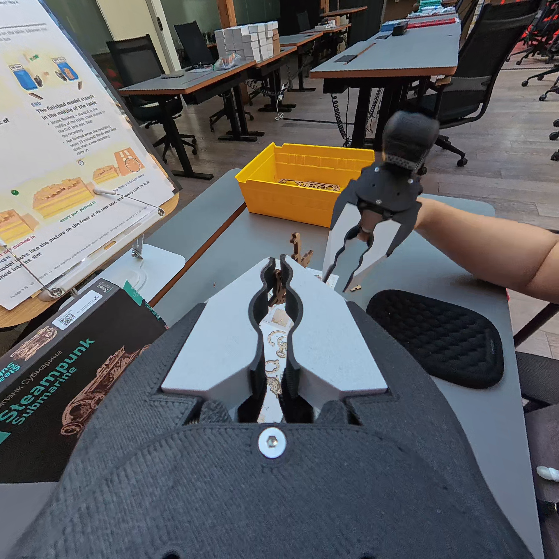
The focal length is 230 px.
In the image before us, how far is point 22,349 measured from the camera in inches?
8.58

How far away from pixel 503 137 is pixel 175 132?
127.37 inches

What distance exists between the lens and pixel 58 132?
1.021ft

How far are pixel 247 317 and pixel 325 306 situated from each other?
0.031 m

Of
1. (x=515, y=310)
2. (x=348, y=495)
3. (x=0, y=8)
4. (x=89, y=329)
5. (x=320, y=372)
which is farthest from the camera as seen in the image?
(x=515, y=310)

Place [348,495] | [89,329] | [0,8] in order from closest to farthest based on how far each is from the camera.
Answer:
[348,495]
[89,329]
[0,8]

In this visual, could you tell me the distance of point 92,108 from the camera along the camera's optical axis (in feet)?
1.108

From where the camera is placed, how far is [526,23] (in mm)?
1409

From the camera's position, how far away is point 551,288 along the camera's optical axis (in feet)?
1.135

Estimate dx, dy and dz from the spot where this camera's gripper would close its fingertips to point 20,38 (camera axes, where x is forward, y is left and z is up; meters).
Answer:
(0.127, 0.308, 0.273)

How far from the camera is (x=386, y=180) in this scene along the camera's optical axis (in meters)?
0.281

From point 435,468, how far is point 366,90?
1.818 m

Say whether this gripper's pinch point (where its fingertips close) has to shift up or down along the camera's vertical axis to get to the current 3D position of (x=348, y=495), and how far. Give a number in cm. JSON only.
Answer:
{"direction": "down", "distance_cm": 5.4}

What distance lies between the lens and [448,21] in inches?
93.43

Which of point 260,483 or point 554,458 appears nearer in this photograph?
point 260,483

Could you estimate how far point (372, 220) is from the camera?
30.6 centimetres

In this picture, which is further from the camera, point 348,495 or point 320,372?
point 320,372

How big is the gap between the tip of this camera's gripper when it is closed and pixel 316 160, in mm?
592

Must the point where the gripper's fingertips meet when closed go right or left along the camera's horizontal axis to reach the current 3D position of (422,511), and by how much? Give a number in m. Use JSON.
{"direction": "right", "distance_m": 0.026}

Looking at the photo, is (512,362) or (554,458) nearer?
(554,458)

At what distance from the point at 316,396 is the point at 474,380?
0.354m

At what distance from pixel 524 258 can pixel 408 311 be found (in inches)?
7.26

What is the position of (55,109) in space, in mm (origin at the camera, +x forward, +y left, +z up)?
(307, 294, 223)

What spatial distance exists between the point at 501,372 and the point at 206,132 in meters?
4.089

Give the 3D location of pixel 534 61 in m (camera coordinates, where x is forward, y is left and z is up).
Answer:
(4.110, -4.467, 3.824)

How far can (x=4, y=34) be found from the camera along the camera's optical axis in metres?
0.271

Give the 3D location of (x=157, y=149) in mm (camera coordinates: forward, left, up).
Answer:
(3123, 1619, 1727)
